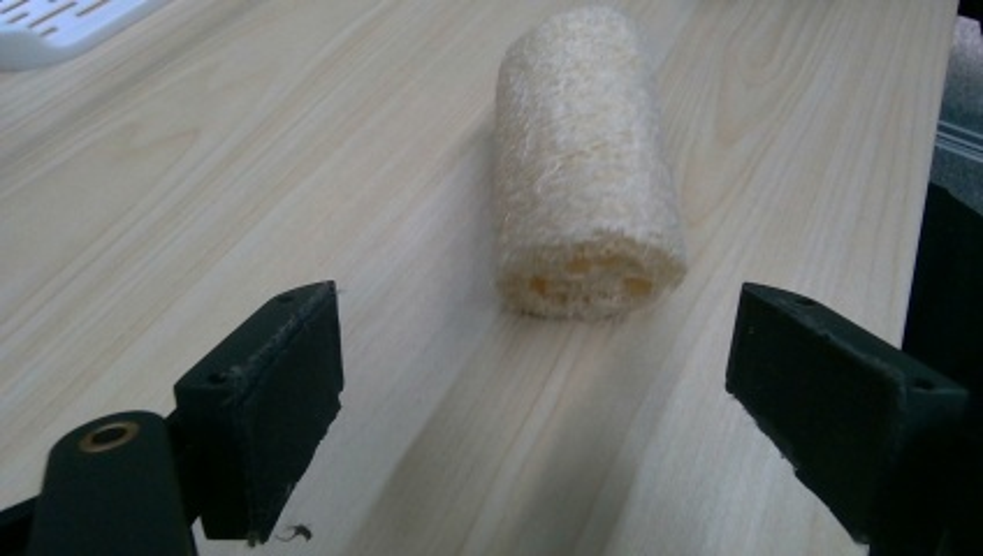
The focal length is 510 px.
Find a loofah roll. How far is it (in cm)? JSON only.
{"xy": [587, 163], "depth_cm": 11.7}
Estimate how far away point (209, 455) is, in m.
0.064
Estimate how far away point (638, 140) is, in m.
0.122
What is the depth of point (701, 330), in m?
0.148
